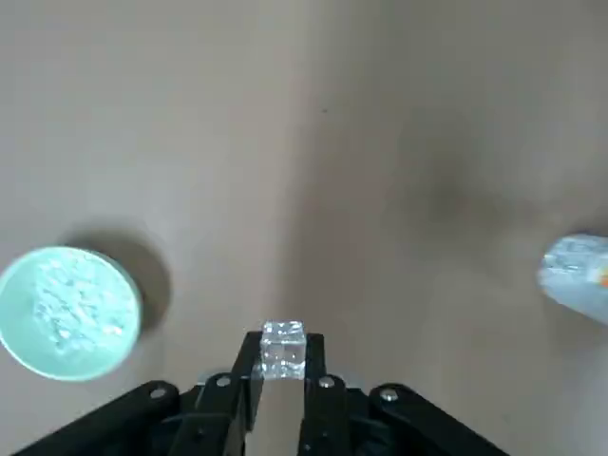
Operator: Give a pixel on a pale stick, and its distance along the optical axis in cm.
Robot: Not in the image.
Operator: If you measured straight from the point at [402, 109] to the point at [267, 82] with a ruler, what would you get in cm?
Robot: 15.2 cm.
Operator: Is there an ice cube in this image?
Robot: Yes.
